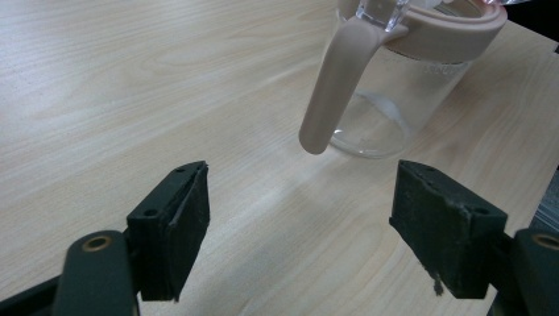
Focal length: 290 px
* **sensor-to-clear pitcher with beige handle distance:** 0.138 meters
